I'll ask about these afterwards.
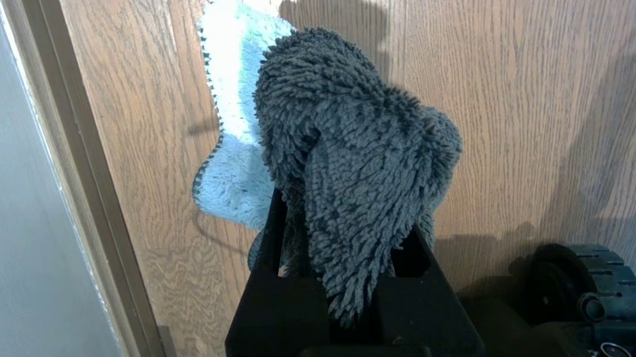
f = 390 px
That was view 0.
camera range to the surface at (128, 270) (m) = 0.57
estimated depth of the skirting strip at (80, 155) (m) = 0.47
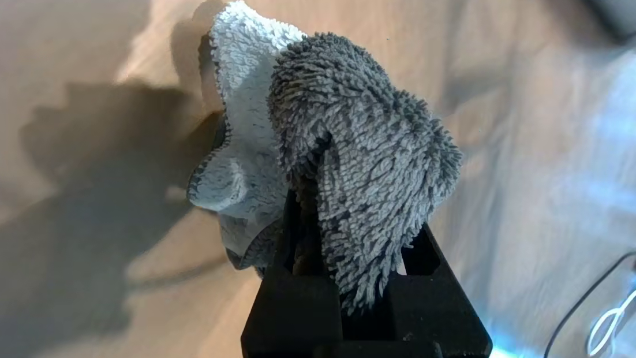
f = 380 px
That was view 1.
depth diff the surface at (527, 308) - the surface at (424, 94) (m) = 0.31
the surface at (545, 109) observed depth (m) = 0.41
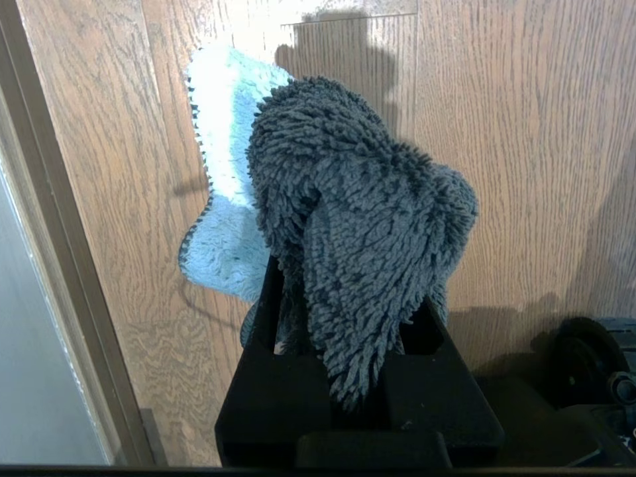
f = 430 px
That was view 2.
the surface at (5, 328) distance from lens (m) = 0.42
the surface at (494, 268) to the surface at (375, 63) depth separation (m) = 0.10
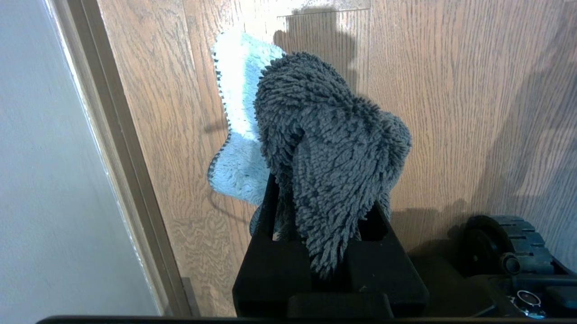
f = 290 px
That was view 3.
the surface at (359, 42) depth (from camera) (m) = 0.44
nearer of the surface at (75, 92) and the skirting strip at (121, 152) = surface at (75, 92)
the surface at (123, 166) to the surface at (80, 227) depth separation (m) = 0.06
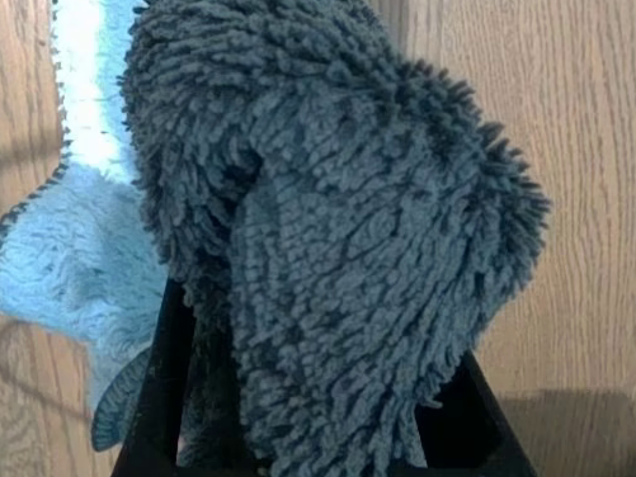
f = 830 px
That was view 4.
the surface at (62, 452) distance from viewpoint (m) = 0.58
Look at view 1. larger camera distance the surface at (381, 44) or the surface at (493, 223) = surface at (493, 223)
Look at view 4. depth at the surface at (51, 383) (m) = 0.56
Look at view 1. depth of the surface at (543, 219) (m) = 0.51
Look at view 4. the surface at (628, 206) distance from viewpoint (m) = 0.53
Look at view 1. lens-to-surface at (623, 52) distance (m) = 0.47
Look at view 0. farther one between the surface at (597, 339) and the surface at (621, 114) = surface at (621, 114)
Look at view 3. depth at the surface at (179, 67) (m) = 0.47
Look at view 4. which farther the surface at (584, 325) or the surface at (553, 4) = surface at (584, 325)
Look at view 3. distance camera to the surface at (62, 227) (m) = 0.39
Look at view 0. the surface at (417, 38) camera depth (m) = 0.46
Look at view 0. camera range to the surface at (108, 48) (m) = 0.46
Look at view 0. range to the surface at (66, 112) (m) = 0.45
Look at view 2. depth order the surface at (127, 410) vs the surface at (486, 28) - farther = surface at (127, 410)
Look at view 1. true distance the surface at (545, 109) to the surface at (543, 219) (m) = 0.18
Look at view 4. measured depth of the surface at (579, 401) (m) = 0.59
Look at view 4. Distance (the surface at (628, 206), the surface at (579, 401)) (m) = 0.14
